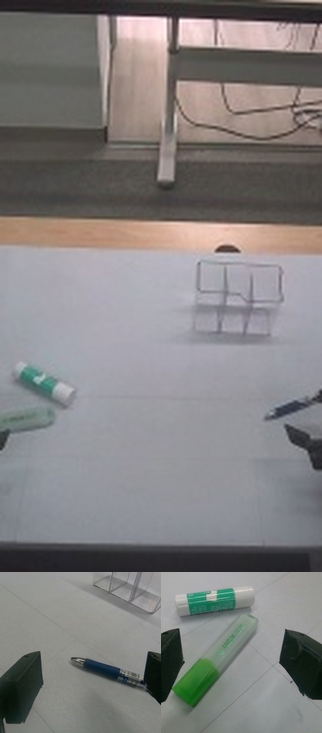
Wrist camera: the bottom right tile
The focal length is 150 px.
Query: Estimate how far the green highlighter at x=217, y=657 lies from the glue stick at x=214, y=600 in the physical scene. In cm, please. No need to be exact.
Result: roughly 7 cm
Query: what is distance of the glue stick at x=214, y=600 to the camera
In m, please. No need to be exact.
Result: 0.17 m, roughly.
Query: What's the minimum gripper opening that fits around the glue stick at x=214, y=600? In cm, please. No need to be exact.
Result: Somewhere near 2 cm.
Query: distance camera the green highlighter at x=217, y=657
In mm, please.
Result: 143 mm, roughly.
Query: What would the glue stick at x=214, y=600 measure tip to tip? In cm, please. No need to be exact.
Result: Probably 10 cm.
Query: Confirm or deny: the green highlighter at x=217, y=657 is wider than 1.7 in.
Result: no
